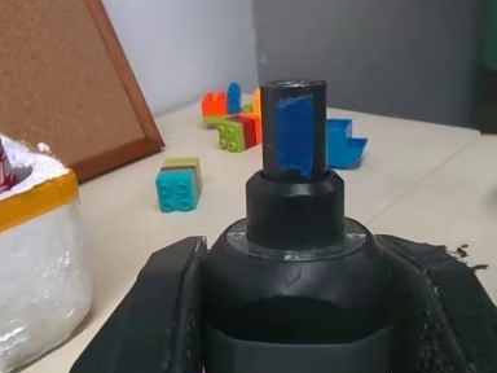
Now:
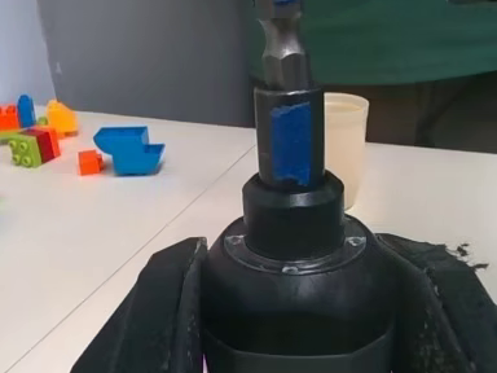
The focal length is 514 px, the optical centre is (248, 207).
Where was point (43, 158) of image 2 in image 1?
[246, 144]
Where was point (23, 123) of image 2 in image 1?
[231, 110]
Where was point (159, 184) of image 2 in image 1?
[359, 179]
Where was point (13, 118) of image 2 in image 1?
[222, 104]
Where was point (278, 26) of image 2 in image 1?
moved
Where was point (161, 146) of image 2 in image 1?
[364, 141]
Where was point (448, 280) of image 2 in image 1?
on the gripper
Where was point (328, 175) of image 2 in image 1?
on the gripper
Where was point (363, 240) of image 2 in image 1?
on the gripper
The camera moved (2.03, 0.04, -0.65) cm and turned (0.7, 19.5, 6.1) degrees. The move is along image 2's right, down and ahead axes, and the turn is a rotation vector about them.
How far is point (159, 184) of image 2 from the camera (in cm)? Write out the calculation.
Match in image 1: (359, 179)
Lens distortion: small
With the camera's turn undone = (359, 179) rotated by (-0.7, -19.5, -6.1) degrees = (179, 184)
Disparity in x = 179 - 159 = 20 px
Pixels from centre = 179 - 248 = -69 px
Depth = (focal length × move right - pixels from centre × move ahead) / disparity = (514 × 2.03 - (-69) × (-0.65)) / 20 = (1043.42 - 44.85) / 20 = 998.57 / 20 = 49.9 cm
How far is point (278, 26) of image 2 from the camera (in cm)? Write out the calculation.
Match in image 1: it moved, so can't triangulate
Depth ≈ 7.2 cm
